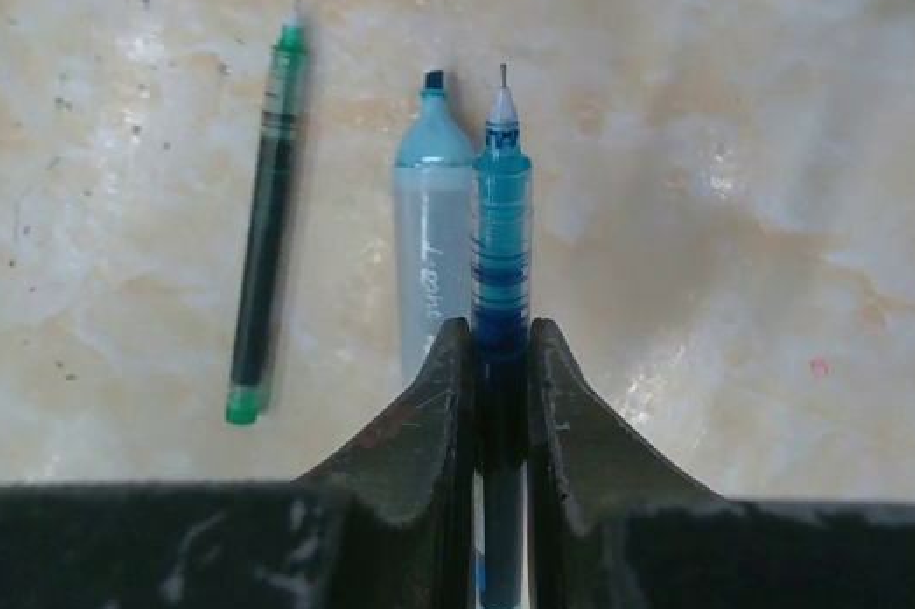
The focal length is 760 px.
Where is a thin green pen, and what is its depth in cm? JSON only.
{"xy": [289, 56], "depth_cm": 20.3}
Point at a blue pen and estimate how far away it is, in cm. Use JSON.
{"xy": [504, 170], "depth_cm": 11.1}
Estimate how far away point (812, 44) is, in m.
0.19
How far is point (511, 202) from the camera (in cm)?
11.3
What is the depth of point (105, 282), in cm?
22.8
